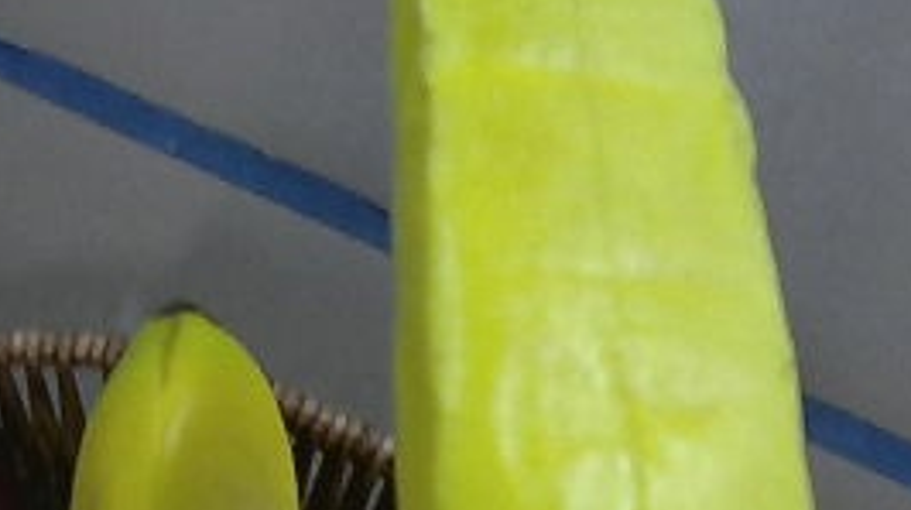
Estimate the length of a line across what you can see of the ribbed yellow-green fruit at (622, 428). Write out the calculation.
True size ≈ 3.3 cm
Opposite edges: (398, 440), (798, 420)
Size in the image = √((798 - 398)² + (440 - 420)²) = 400 px
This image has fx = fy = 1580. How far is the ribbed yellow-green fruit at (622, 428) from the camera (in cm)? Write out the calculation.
Distance from the camera = focal length × true size / size in the image = 1580 × 3.3 / 400 = 13.0 cm
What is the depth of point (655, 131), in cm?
13.6
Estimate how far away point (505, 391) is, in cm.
12.6
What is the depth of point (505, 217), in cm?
13.0
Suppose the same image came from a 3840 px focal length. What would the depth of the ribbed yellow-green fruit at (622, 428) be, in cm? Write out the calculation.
Distance from the camera = focal length × true size / size in the image = 3840 × 3.3 / 400 = 31.7 cm
